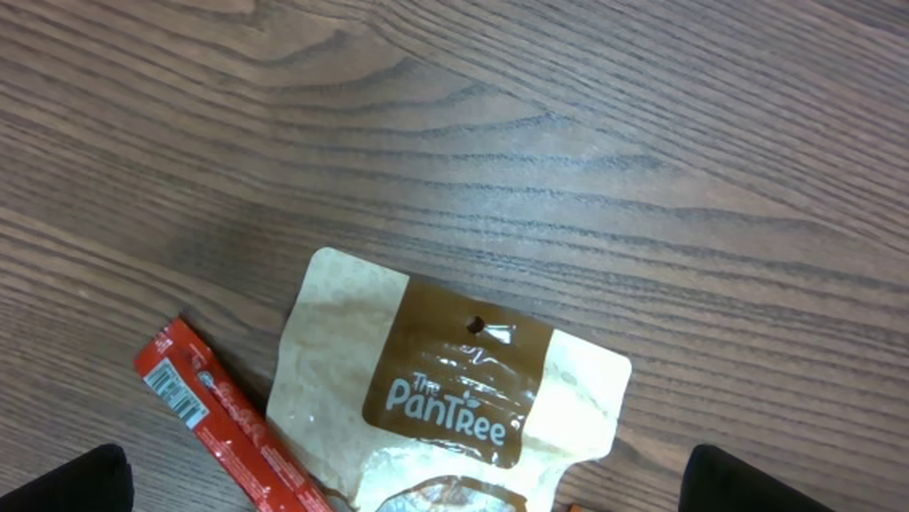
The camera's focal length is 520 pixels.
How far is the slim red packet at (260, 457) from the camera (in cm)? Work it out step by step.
Physical size ≈ 2.7 cm
Endpoints: (235, 480), (279, 442)
Apparent size = √((279 - 235)² + (480 - 442)²) = 58 px
Depth = focal length × physical size / apparent size = 520 × 2.7 / 58 = 24.2 cm
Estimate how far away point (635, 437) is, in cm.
24.9
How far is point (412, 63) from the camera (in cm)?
22.0
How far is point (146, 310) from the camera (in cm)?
23.6
